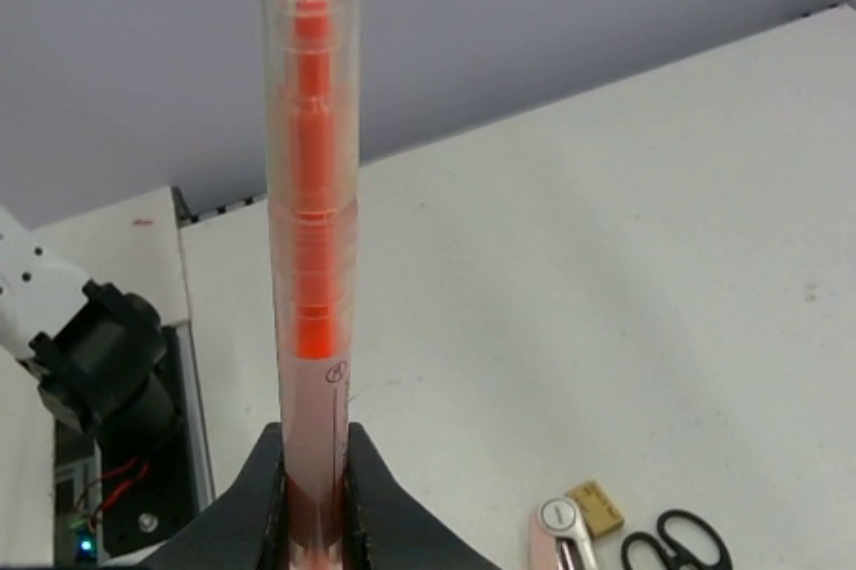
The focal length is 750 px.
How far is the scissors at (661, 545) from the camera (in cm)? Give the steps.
True span ≈ 5.8 cm
Opposite edges: (622, 545), (724, 545)
Apparent span = 724 - 622 = 102 px
Distance = focal length * true span / apparent span = 750 * 5.8 / 102 = 42.6 cm
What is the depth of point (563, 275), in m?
0.596
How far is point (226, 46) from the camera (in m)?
0.677
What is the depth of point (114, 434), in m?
0.548
